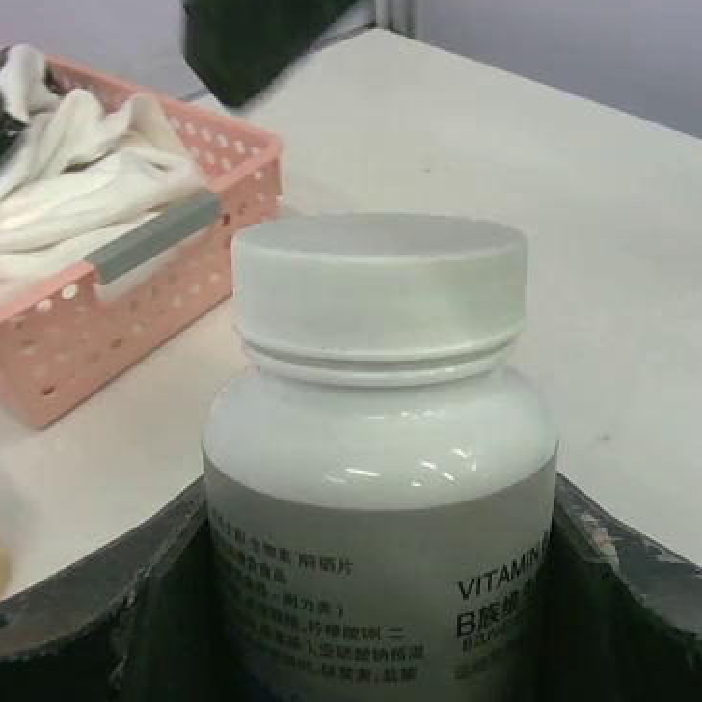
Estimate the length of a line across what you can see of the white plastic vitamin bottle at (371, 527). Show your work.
Physical size ≈ 4.3 cm
Edges: (213, 527), (546, 527)
Size in pixels = 546 - 213 = 333 px
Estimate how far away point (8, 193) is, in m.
0.44
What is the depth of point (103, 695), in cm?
6.8
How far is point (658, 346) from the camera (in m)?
0.42
